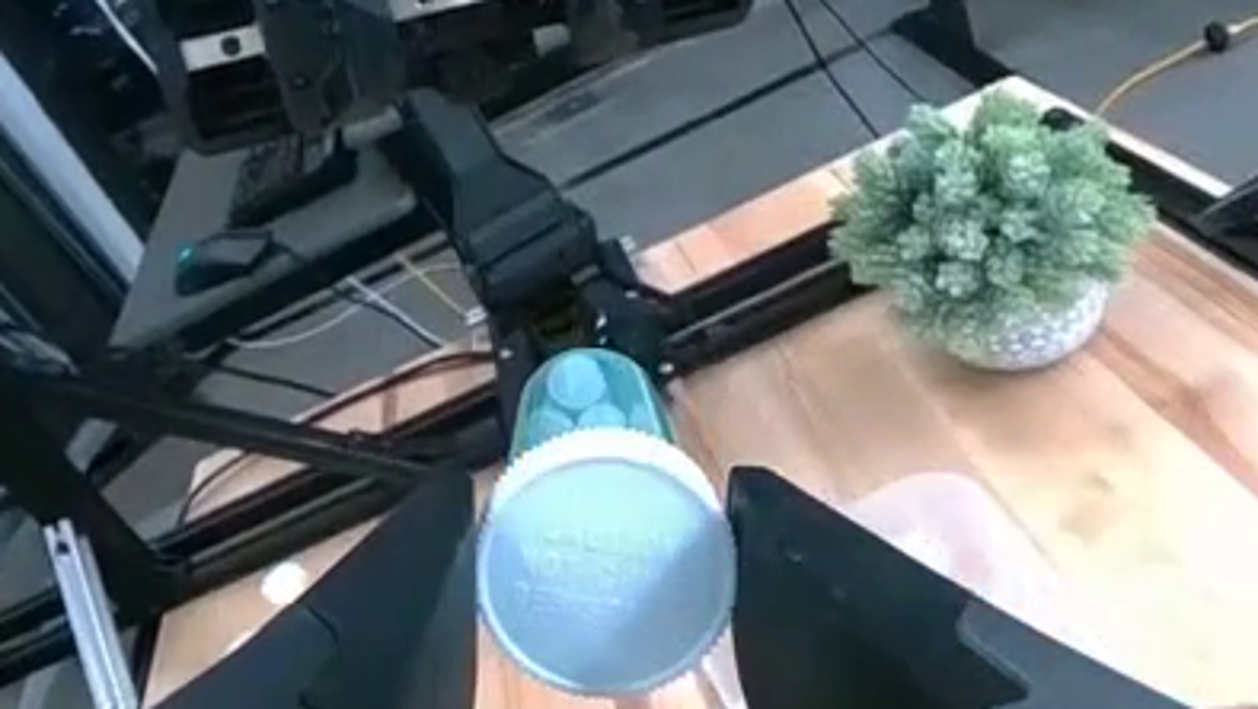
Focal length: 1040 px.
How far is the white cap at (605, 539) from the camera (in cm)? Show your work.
Physical size ≈ 2.6 cm
Edges: (605, 429), (605, 694)
Size in the image = 694 − 429 = 265 px
Depth = focal length × physical size / size in the image = 1040 × 2.6 / 265 = 10.2 cm
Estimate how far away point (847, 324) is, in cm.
67.6
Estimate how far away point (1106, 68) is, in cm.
236.1
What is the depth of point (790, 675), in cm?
8.4
